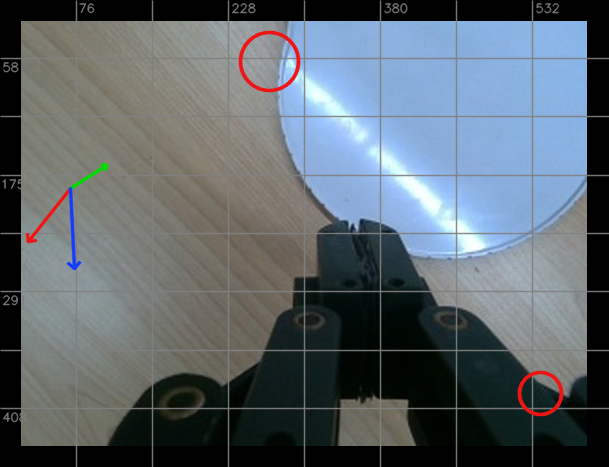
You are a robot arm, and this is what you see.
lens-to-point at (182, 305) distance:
224 millimetres
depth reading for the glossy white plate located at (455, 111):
201 millimetres
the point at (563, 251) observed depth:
208 millimetres
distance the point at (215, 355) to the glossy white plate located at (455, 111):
181 millimetres
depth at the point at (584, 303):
207 millimetres
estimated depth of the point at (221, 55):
220 millimetres
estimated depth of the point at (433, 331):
68 millimetres
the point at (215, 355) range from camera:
224 millimetres
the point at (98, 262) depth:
228 millimetres
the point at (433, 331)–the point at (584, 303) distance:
189 millimetres
